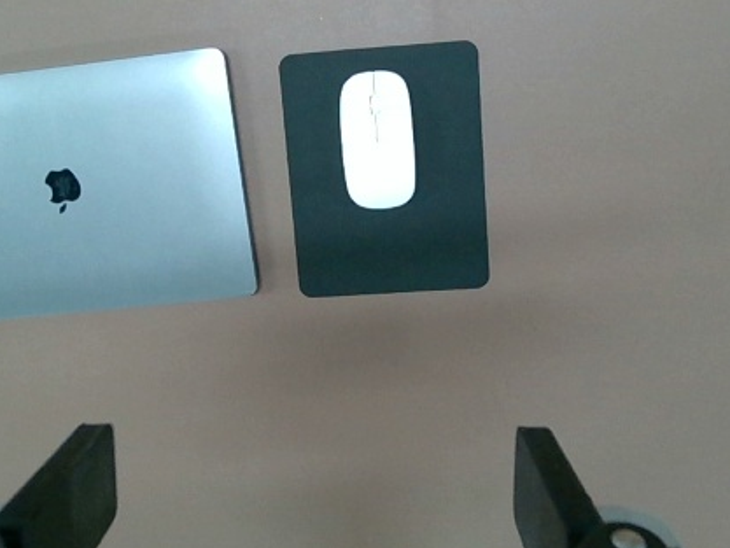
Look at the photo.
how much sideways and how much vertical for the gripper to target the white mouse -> 2cm to the right; 9cm up
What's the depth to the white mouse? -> around 56cm
